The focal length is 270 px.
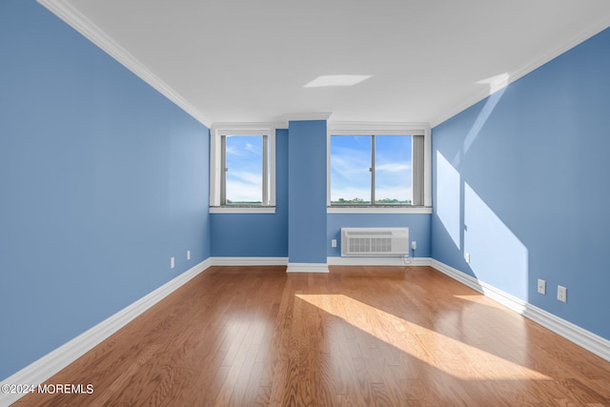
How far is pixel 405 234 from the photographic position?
4574 millimetres

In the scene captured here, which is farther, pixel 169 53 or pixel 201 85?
pixel 201 85

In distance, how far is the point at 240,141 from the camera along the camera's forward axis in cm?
490

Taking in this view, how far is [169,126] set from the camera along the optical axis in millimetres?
3314

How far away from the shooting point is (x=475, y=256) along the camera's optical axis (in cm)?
349

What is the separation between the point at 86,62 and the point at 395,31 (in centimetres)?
243

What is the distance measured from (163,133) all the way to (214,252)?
231cm

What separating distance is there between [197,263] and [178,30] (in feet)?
10.4

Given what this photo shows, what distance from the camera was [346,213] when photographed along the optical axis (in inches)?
185

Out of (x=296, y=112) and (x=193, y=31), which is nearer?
(x=193, y=31)

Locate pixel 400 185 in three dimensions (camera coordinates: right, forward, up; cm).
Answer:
(176, 489, 33)

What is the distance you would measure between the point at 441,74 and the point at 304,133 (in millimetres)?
2053

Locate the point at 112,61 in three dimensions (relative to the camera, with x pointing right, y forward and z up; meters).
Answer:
(-1.69, 2.34, 1.25)

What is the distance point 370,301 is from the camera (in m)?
3.03

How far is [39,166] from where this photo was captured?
167 cm

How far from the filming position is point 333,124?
4.64 metres

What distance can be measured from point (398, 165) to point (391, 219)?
1026mm

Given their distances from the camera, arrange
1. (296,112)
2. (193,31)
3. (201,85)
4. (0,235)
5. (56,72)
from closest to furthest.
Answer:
1. (0,235)
2. (56,72)
3. (193,31)
4. (201,85)
5. (296,112)

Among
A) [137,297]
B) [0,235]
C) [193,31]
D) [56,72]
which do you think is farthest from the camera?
[137,297]

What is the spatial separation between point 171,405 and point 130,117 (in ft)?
7.90

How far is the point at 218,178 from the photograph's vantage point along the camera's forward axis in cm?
480

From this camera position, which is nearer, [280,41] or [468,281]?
[280,41]

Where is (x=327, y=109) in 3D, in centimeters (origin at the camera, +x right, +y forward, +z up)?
(33, 397, 140)
